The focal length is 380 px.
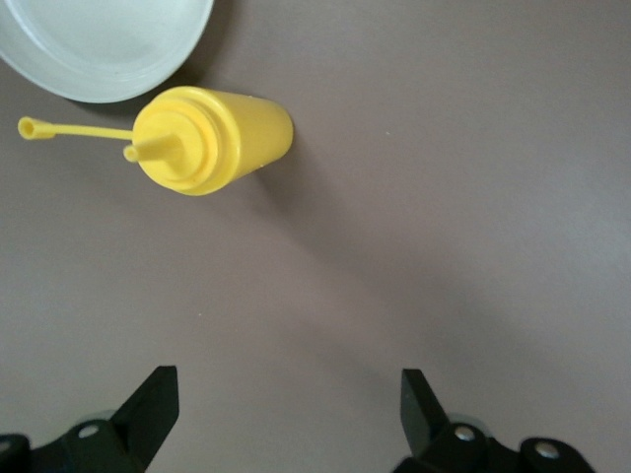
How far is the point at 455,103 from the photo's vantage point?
0.906 ft

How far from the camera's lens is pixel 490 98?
10.72 inches

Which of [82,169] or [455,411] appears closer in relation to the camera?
[82,169]

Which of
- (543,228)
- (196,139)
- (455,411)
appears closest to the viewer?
(196,139)

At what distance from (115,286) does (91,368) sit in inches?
4.13

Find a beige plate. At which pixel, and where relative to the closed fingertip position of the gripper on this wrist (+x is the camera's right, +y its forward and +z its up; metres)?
[99,48], offset (-0.156, 0.125, 0.205)

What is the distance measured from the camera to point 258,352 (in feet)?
1.18

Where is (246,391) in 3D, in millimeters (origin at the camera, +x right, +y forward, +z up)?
(-70, 376, -152)

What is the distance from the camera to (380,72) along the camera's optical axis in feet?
0.91

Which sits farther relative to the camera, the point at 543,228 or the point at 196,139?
the point at 543,228

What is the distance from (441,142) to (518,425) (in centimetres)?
27.2

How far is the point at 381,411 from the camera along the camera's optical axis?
0.36 meters

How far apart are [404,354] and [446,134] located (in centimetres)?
19.2

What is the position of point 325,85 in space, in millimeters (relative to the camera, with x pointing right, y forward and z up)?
(6, 283, 114)

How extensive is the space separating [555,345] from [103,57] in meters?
0.43

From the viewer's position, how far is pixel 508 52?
0.862 ft

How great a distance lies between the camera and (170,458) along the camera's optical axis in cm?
41.7

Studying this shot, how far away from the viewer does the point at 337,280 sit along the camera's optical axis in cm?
32.7

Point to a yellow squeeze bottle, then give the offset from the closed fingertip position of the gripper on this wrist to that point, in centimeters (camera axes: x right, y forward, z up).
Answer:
[212,139], offset (-3.3, -0.7, 10.0)
